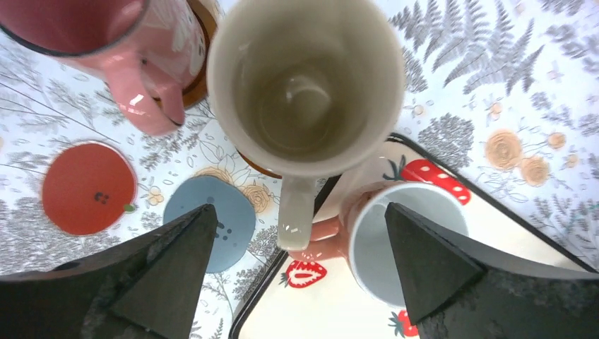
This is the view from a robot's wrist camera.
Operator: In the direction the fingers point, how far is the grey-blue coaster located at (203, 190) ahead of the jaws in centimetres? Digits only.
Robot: 8.7
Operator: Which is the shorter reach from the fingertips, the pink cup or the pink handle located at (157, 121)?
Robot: pink handle
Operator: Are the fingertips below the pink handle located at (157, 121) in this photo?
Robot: yes
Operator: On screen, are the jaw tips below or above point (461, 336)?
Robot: above
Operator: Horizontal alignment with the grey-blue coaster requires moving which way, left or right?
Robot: left
